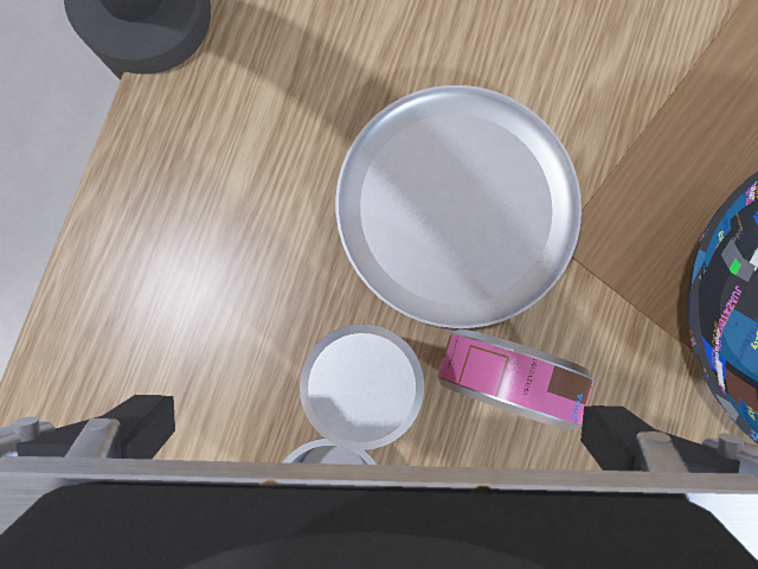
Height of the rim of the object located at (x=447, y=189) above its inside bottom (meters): 0.010 m
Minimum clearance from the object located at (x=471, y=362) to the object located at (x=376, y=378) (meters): 0.018 m
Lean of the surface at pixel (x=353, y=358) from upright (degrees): 90°
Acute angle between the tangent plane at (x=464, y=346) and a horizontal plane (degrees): 61°
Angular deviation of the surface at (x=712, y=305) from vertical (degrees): 52°
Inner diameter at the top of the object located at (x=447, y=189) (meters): 0.158 m
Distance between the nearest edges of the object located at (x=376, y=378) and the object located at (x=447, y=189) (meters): 0.017 m
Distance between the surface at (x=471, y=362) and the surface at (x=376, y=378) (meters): 0.083 m
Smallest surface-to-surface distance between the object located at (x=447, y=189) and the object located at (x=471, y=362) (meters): 0.004 m
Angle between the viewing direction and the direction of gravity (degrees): 6°
